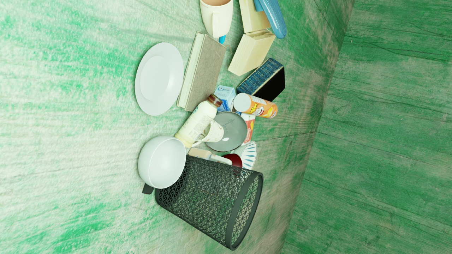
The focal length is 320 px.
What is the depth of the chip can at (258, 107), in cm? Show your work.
Edges: (233, 99), (276, 114)
Actual span across the line of sight: about 15.7 cm
Span in pixels = sqrt((276 - 233)^2 + (114 - 99)^2) = 46 px
Depth = focal length * actual span / span in pixels = 320 * 15.7 / 46 = 109.2 cm
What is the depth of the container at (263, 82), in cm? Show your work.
Edges: (239, 93), (273, 59)
Actual span across the line of sight: about 18.3 cm
Span in pixels = sqrt((273 - 239)^2 + (93 - 59)^2) = 48 px
Depth = focal length * actual span / span in pixels = 320 * 18.3 / 48 = 122.0 cm
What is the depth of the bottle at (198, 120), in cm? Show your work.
Edges: (217, 97), (182, 142)
Actual span across the line of sight: about 15.8 cm
Span in pixels = sqrt((217 - 182)^2 + (142 - 97)^2) = 57 px
Depth = focal length * actual span / span in pixels = 320 * 15.8 / 57 = 88.7 cm
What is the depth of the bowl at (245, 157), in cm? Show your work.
Edges: (249, 141), (249, 169)
Actual span across the line of sight: about 11.5 cm
Span in pixels = 169 - 141 = 28 px
Depth = focal length * actual span / span in pixels = 320 * 11.5 / 28 = 131.4 cm
